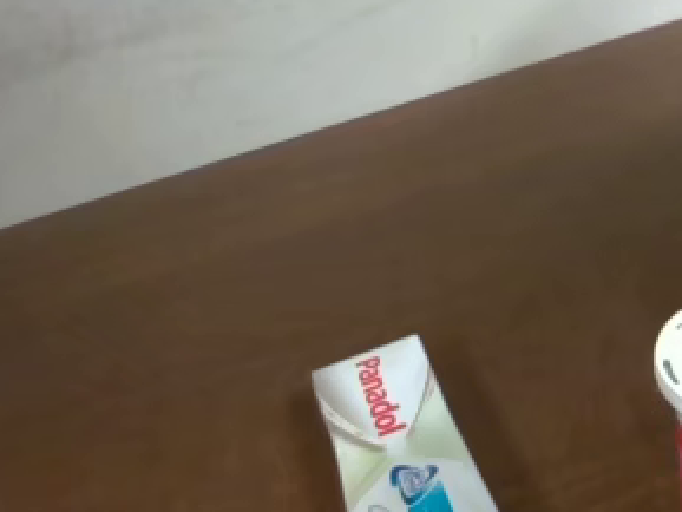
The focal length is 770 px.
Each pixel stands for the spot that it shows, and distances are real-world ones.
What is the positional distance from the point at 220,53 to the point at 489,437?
387 millimetres

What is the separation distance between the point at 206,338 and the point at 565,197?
221 millimetres

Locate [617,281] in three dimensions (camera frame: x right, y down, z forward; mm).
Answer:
(135, 12, 372)

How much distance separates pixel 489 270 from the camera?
408mm

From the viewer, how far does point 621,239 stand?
398 millimetres

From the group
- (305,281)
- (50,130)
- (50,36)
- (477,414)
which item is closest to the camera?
(477,414)

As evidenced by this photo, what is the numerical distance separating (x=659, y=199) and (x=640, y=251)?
0.05 metres

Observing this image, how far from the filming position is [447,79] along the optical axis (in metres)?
0.61

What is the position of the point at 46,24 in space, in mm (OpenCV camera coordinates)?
(-220, -173, 566)

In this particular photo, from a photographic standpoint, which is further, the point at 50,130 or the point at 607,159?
the point at 50,130

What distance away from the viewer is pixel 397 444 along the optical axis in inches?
11.52

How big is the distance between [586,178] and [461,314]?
133 mm

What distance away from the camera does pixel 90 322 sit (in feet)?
1.58

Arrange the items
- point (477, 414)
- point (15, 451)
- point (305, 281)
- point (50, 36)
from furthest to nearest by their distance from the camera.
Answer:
1. point (50, 36)
2. point (305, 281)
3. point (15, 451)
4. point (477, 414)

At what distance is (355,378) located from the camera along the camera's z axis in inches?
13.00

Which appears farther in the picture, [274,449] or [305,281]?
[305,281]

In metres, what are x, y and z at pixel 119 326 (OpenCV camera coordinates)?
(-0.135, 0.043, 0.470)

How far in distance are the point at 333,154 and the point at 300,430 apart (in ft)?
0.90

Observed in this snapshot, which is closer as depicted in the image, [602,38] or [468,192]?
[468,192]

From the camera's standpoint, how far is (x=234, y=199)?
0.56 m

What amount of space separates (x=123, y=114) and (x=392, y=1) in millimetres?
229

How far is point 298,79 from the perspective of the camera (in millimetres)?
604

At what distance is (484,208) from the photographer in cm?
45.9
